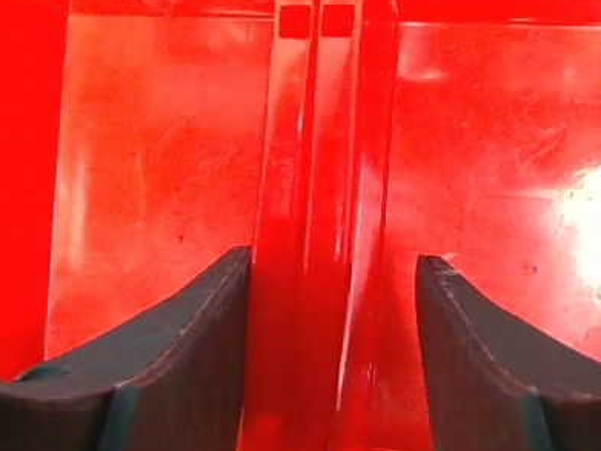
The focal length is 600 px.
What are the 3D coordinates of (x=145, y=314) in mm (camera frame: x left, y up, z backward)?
(26, -15, -104)

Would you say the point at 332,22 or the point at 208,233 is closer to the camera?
the point at 332,22

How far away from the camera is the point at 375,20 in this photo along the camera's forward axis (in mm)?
149

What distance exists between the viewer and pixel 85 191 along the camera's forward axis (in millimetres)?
220

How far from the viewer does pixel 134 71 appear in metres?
0.210

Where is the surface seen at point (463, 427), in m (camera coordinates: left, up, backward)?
(-0.024, -0.030, -0.089)

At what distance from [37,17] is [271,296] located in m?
0.129

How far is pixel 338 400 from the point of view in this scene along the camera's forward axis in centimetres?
13.3

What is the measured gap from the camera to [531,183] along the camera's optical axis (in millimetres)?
187

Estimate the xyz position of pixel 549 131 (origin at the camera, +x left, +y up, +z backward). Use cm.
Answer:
(-7.9, 3.0, -18.5)

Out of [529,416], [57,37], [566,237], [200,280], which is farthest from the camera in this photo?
[57,37]

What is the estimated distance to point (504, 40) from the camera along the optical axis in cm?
18.4

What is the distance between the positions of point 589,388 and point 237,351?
7.2cm

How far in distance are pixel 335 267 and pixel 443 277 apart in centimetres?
2.5

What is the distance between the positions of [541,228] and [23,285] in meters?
0.174

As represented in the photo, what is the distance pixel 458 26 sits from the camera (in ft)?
0.608

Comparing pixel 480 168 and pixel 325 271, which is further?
pixel 480 168

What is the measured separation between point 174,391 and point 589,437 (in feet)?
0.167

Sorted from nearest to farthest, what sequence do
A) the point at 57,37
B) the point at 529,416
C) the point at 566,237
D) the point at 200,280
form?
the point at 529,416
the point at 200,280
the point at 566,237
the point at 57,37

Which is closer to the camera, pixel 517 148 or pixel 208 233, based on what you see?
pixel 517 148

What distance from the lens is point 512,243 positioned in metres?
0.187

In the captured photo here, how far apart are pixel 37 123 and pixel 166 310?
0.132 metres

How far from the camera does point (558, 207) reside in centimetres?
18.5
